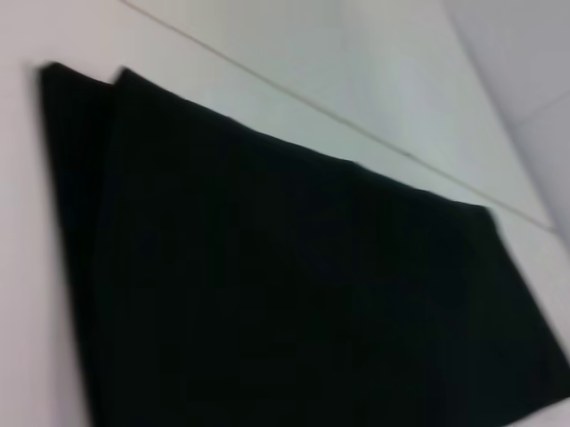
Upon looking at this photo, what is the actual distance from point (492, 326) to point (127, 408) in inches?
14.75

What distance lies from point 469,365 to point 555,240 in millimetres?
503

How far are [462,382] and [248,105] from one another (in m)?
0.25

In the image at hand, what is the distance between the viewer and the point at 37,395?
0.19 m

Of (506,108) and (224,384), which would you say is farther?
(506,108)

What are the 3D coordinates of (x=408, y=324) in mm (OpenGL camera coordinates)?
(88, -74, -372)

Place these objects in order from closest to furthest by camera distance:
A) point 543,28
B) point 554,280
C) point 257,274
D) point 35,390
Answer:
point 35,390
point 257,274
point 554,280
point 543,28

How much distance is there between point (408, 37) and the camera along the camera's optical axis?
79.4cm

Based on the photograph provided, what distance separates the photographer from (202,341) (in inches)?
9.07

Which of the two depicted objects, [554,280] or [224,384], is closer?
[224,384]

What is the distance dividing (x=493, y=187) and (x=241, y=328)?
57.2 centimetres

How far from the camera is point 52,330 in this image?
202 mm

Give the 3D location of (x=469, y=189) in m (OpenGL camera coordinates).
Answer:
(0.228, 0.033, -0.651)

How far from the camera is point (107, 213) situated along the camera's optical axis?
23.3 cm

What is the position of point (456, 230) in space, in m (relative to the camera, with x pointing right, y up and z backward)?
(0.173, -0.014, -0.532)

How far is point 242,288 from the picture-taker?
0.27 meters

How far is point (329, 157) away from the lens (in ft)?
1.33

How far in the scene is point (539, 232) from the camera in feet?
2.58

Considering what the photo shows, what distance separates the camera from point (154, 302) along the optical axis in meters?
0.22

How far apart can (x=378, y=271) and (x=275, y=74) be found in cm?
17.4

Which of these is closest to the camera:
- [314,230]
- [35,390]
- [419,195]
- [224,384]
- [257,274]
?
[35,390]

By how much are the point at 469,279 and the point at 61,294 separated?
0.38 metres

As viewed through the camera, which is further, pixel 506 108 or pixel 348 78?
pixel 506 108
